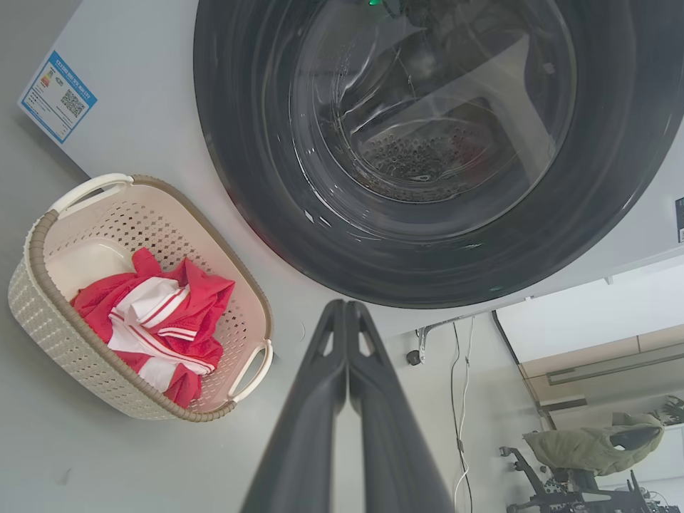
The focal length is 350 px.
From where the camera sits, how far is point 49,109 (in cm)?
40.4

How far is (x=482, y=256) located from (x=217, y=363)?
14.23 inches

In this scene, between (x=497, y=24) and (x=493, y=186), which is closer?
(x=497, y=24)

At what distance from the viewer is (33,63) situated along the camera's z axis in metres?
0.47

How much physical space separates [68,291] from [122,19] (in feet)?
0.99

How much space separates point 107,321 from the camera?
0.38 meters

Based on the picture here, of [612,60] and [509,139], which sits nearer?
[612,60]

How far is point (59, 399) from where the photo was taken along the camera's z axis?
0.36 meters

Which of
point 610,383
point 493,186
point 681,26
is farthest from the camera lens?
point 610,383

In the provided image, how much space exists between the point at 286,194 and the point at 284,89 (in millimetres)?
111

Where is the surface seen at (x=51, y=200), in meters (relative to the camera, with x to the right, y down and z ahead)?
(-0.367, -0.071, 0.432)

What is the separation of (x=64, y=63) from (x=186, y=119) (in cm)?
14.8

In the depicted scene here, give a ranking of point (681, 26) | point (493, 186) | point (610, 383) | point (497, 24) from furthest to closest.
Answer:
1. point (610, 383)
2. point (493, 186)
3. point (497, 24)
4. point (681, 26)

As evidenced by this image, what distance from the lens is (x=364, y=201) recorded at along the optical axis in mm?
437

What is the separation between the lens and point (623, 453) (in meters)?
1.73

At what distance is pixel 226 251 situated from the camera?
47.6 centimetres

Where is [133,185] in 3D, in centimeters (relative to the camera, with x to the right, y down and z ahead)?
(-23.6, -8.0, 39.3)

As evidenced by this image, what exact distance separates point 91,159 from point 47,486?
14.37 inches

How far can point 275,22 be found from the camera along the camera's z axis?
0.31 m

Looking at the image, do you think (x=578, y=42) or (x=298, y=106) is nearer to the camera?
(x=578, y=42)

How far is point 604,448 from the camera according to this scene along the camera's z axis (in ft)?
5.81

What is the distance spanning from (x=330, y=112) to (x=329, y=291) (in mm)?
243

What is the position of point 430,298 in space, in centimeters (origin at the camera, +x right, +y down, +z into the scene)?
(10.9, 5.2, 43.4)
